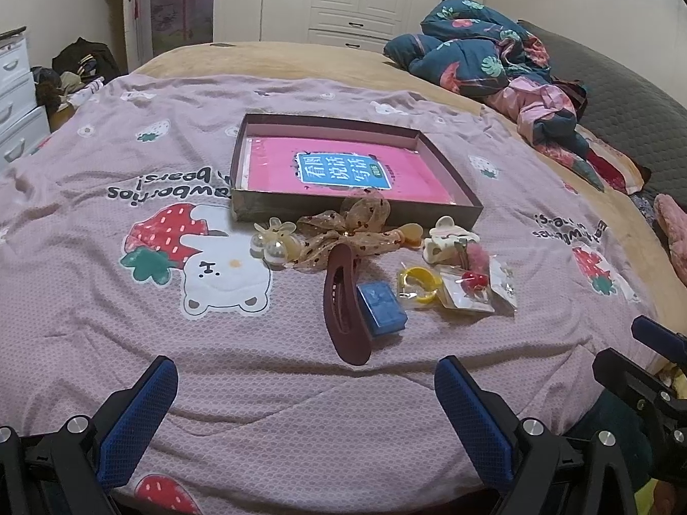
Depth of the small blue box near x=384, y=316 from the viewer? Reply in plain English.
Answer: 23.1 cm from the camera.
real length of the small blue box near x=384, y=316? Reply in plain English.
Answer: Looks like 4.5 cm.
